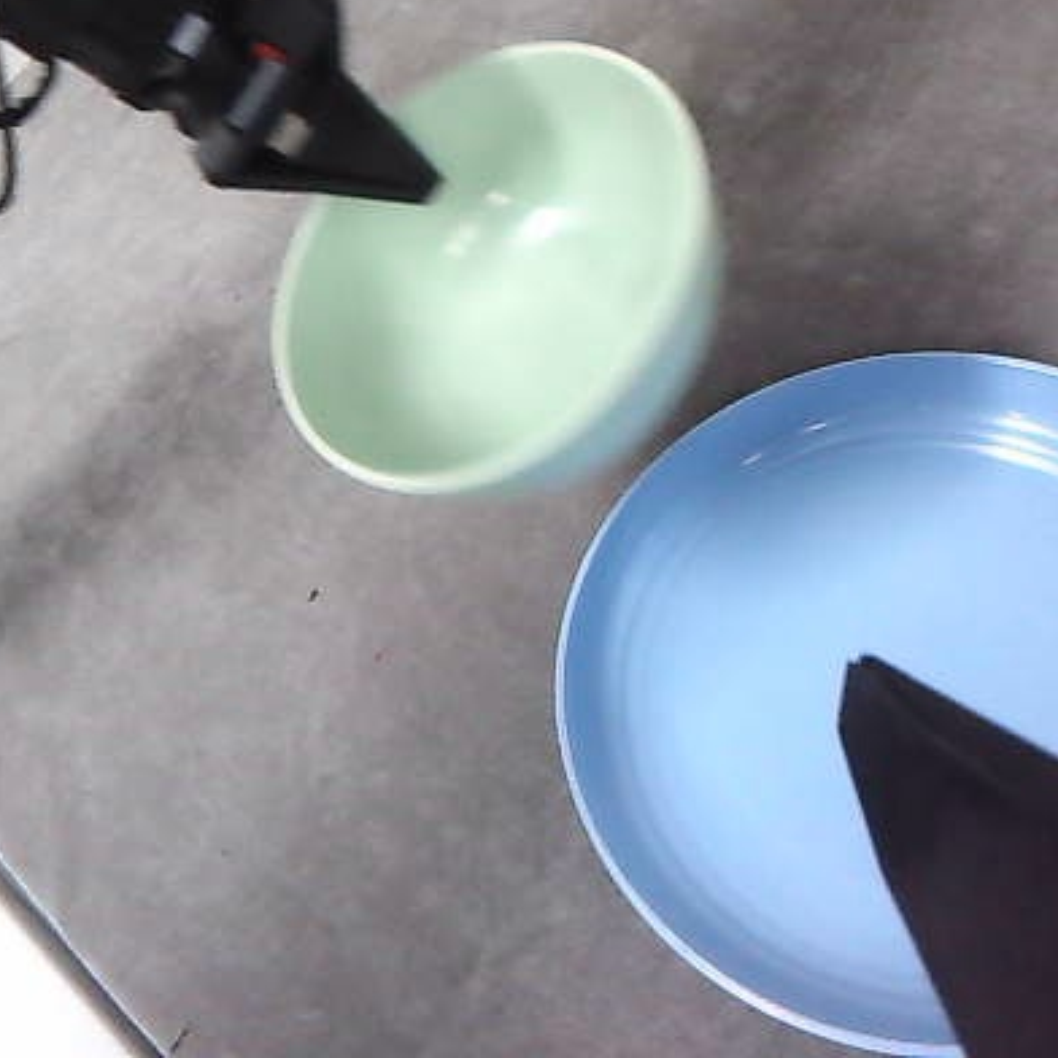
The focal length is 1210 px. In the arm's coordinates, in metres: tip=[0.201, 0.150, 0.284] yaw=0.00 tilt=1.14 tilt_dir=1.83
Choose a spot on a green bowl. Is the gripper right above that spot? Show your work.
Green bowl: pixel (495, 336)
Going straight down, the gripper lands: below the image
Gap right in the image ~ -0.060 m
Gap up in the image ~ 0.226 m
Image right, in the arm's axes = (cos(yaw), sin(yaw)) = (cos(0.00), sin(0.00)) = (1.000, 0.000)
Image up, in the arm's axes = (-sin(yaw), cos(yaw)) = (0.000, 1.000)
Move = gap right * image right + gap up * image up = -0.060 * (1.000, 0.000) + 0.226 * (0.000, 1.000) = (-0.060, 0.226) m
Target = tip + move = (0.201, 0.150) + (-0.060, 0.226) = (0.141, 0.376) m
Distance to move = sqrt((-0.060)**2 + 0.226**2) = 0.234 m
Lined up (within 0.02 m)? 0.234 >= 0.02, so no
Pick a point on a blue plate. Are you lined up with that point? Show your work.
Blue plate: pixel (994, 524)
Going straight down, the gripper lands: below the image
Gap right in the image ~ 0.066 m
Gap up in the image ~ 0.153 m
Image right, in the arm's axes = (cos(yaw), sin(yaw)) = (cos(0.00), sin(0.00)) = (1.000, 0.000)
Image up, in the arm's axes = (-sin(yaw), cos(yaw)) = (0.000, 1.000)
Move = gap right * image right + gap up * image up = 0.066 * (1.000, 0.000) + 0.153 * (0.000, 1.000) = (0.066, 0.153) m
Target = tip + move = (0.201, 0.150) + (0.066, 0.153) = (0.267, 0.303) m
Distance to move = sqrt(0.066**2 + 0.153**2) = 0.167 m
Lined up (within 0.02 m)? 0.167 >= 0.02, so no
